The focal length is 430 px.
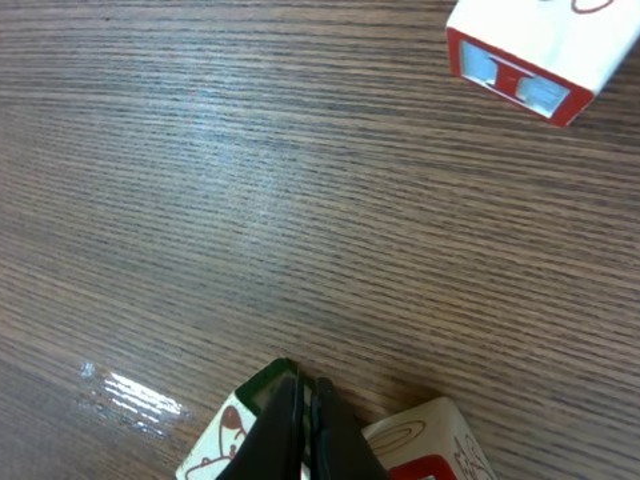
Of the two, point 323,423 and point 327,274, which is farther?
point 327,274

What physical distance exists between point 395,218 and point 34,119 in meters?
0.141

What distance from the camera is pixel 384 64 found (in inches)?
4.52

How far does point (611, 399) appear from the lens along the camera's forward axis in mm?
101

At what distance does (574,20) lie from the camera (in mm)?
74

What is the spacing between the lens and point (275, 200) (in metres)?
0.127

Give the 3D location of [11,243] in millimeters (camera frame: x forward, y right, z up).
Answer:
(165, -122, -1)

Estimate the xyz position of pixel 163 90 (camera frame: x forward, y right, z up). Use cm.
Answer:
(13.8, -5.1, 4.9)

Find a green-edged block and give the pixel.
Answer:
(228, 434)

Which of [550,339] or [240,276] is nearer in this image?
[550,339]

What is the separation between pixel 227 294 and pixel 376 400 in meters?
0.054

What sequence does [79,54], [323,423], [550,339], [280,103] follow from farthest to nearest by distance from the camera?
[79,54]
[280,103]
[550,339]
[323,423]

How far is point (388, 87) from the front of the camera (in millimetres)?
115

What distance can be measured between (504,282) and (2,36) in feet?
0.653

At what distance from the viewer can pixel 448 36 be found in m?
0.086

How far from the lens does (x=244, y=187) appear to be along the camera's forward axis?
5.11 inches

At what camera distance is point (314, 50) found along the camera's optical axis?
121 millimetres

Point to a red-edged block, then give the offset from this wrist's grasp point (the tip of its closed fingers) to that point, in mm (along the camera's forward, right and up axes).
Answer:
(431, 447), offset (-5, 26, -9)

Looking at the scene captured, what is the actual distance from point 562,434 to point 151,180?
0.137 metres
